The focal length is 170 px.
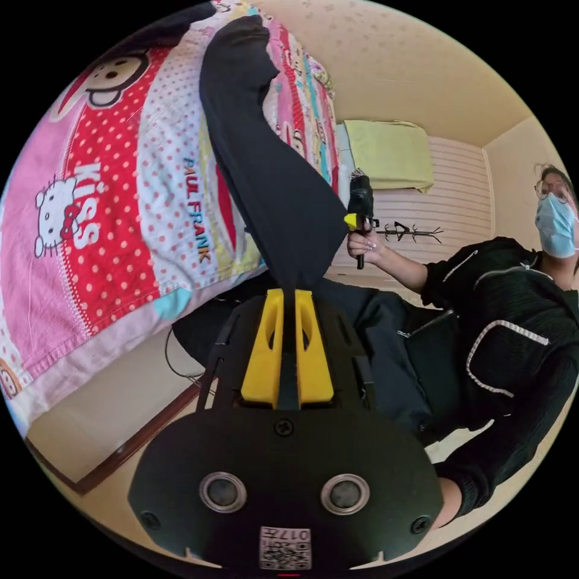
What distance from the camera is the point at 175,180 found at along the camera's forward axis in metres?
0.172

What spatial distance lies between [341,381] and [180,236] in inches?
9.75

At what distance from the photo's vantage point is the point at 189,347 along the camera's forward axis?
52.8cm

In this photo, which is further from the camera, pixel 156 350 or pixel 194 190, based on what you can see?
pixel 156 350

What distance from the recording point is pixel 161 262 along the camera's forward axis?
17.9 cm

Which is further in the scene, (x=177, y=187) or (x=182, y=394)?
(x=182, y=394)

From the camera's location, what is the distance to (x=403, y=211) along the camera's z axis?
77.72 inches

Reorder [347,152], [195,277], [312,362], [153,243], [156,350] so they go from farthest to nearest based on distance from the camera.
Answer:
[347,152] → [156,350] → [195,277] → [153,243] → [312,362]

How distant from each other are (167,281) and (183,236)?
0.066m

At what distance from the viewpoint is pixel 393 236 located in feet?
6.883

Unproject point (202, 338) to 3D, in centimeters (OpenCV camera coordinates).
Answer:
(-27.6, 13.2, 47.2)

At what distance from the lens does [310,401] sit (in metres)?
0.060

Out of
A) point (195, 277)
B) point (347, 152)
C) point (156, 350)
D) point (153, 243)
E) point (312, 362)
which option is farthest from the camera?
point (347, 152)

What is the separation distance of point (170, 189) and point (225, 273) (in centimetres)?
16.3

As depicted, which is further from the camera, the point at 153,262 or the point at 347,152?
the point at 347,152

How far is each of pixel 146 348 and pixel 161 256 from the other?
700 millimetres

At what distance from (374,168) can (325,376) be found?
2.431m

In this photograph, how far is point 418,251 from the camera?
2.055m

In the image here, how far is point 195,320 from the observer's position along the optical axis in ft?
1.601

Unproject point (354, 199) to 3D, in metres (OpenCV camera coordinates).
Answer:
(0.370, -0.572, 0.881)

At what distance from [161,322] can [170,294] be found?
4.8 centimetres

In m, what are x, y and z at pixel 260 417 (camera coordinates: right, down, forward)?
(-0.011, 0.041, 0.048)

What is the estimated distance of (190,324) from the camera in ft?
1.637
